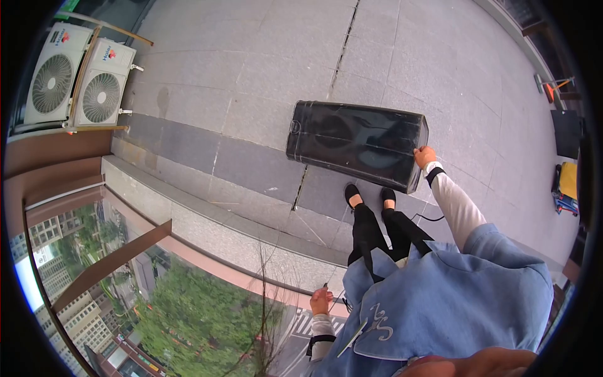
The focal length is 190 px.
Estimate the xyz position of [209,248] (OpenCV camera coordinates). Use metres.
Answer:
(-0.575, 0.425, 1.096)

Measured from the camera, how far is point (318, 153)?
0.80 m

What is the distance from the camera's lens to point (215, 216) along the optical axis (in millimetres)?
1141

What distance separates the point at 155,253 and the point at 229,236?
1176.4cm

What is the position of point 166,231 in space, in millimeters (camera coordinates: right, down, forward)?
(-910, 338, 1075)

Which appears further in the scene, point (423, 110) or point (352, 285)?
point (423, 110)

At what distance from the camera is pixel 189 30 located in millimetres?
1043

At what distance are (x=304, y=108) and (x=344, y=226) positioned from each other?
72.8cm

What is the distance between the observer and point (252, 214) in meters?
1.24

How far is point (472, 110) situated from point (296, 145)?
1.24 meters

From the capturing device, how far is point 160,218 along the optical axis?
110.1cm

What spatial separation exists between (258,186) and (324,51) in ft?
3.15

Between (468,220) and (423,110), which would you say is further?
(423,110)

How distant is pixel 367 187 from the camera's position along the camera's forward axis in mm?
1084

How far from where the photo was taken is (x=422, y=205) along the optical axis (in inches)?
41.02

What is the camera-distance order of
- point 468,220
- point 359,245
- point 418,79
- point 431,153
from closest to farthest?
point 468,220, point 431,153, point 359,245, point 418,79

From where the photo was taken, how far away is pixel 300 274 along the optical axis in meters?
1.06

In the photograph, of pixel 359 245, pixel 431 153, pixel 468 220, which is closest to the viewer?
pixel 468 220

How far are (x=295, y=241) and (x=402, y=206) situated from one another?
2.194 ft

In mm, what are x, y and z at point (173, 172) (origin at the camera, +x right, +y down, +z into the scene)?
(-964, -80, 1264)

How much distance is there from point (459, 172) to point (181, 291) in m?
10.09

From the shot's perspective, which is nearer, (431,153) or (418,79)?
(431,153)

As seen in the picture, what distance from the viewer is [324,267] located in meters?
1.02
